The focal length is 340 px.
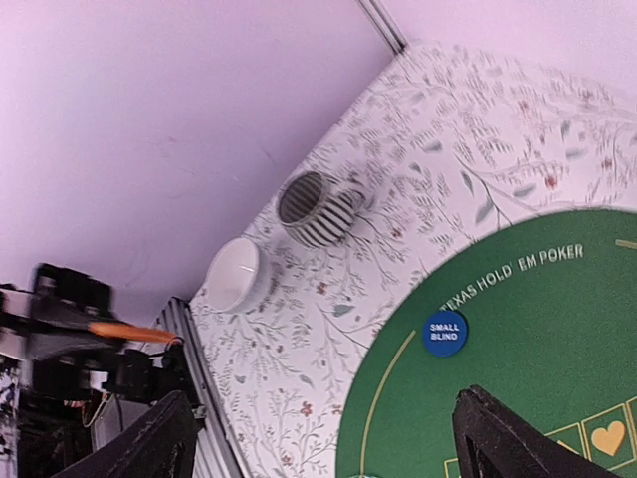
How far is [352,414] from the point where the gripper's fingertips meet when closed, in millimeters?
296

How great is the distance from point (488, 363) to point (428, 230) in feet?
0.57

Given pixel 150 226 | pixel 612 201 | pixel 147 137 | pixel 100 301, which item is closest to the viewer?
pixel 100 301

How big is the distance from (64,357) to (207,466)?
0.40 m

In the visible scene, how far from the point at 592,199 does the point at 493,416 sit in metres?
0.33

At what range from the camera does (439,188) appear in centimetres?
40.9

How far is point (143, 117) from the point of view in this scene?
491 mm

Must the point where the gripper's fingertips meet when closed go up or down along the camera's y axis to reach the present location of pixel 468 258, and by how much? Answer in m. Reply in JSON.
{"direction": "up", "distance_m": 0.029}

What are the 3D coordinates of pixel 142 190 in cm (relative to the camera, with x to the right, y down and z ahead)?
(-32.3, -8.4, 55.7)

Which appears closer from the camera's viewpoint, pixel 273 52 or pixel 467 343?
pixel 467 343

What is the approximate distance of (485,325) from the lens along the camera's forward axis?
30.4cm

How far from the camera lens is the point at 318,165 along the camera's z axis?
0.58 meters

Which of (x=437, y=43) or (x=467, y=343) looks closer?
(x=467, y=343)

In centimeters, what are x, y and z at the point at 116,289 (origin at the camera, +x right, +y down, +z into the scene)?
(-43.2, 11.1, 62.8)

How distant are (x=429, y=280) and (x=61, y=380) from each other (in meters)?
0.36

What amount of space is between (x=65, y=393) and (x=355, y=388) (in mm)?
295

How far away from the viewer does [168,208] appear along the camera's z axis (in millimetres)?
600

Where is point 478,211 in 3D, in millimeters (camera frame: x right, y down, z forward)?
(182, -30, 363)

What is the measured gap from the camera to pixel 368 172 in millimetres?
498

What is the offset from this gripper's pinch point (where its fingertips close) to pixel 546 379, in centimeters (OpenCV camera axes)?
(20.4, 7.7, 14.9)

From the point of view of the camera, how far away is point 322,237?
0.44 meters

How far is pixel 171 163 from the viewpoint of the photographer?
559 millimetres

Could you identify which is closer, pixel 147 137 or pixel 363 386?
pixel 363 386

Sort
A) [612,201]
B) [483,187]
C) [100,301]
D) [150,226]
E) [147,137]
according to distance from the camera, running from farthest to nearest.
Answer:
[150,226] > [147,137] > [483,187] > [612,201] > [100,301]

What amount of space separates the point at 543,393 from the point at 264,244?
47.1 cm

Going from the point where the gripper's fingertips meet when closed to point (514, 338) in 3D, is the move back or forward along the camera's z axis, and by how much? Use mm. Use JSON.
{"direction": "forward", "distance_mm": 186}

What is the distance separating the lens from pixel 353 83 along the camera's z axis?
25.24 inches
